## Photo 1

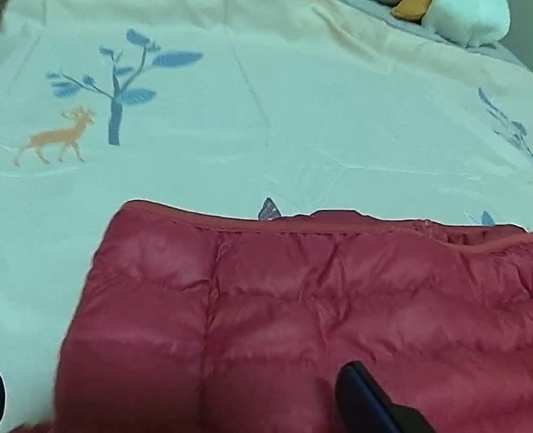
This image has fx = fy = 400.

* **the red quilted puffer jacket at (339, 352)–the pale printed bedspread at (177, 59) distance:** 37.9 centimeters
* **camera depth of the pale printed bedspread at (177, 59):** 41.8 centimeters
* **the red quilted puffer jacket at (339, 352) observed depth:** 13.9 centimeters
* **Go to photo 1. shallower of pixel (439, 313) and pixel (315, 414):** pixel (315, 414)
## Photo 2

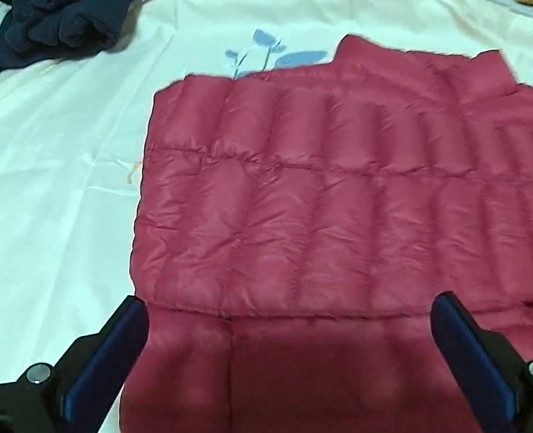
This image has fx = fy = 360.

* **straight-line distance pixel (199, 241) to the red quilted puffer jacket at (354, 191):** 8.8 centimeters
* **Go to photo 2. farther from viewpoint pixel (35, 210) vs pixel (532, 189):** pixel (35, 210)
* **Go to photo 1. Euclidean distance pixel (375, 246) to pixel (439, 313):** 4.2 centimeters
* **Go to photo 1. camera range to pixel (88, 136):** 29.3 centimeters
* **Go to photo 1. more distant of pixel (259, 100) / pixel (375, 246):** pixel (259, 100)
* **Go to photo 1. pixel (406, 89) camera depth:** 52.4 centimeters
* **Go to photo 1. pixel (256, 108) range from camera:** 38.0 centimeters
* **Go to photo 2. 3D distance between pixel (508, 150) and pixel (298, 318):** 18.7 centimeters
